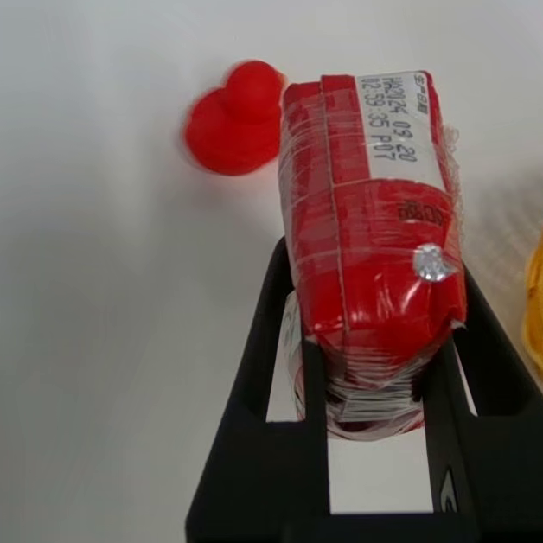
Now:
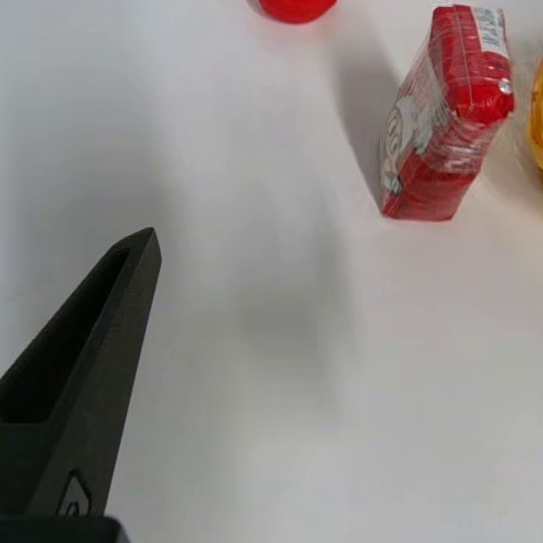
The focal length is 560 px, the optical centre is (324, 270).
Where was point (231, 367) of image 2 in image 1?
out of view
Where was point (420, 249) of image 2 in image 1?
[397, 474]
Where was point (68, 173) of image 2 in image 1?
out of view
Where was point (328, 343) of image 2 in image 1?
out of view
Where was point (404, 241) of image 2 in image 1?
[376, 465]
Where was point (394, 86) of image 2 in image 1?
hidden
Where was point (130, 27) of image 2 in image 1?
[26, 185]
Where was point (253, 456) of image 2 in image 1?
out of view
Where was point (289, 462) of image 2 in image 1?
out of view
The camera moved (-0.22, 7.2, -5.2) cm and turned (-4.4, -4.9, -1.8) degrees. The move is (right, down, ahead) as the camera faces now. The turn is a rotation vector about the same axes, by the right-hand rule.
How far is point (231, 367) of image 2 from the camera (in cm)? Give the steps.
Match in image 1: out of view, so can't triangulate
Depth by eye ~ 23.5 cm
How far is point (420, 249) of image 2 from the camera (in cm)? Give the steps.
Match in image 1: (397, 474)
Lens distortion: small
Corrected for the turn = (397, 474) rotated by (4.4, 4.9, 1.8) degrees = (438, 432)
Disparity in y = 432 - 249 = 183 px
Pixels from centre = 432 - 270 = 162 px
Depth = (focal length * move down - pixels from centre * move ahead) / disparity = (560 * 7.2 - 162 * (-5.2)) / 183 = (4032 - (-842.4)) / 183 = 4874.4 / 183 = 26.6 cm
